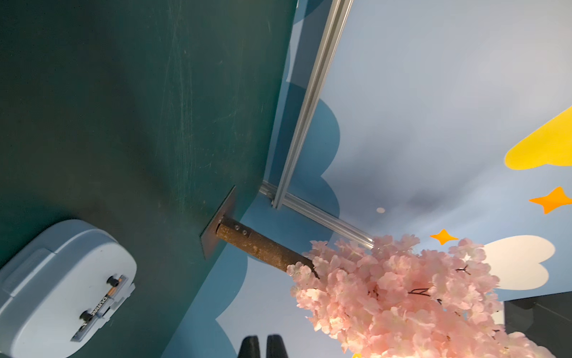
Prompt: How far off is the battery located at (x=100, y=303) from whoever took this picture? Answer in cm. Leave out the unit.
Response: 18.2

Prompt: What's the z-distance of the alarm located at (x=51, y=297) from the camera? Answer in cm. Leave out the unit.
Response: 13.4

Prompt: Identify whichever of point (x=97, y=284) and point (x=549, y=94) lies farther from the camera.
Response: point (x=549, y=94)

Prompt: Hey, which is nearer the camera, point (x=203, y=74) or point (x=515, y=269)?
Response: point (x=203, y=74)

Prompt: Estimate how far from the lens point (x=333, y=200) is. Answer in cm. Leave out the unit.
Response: 79.2

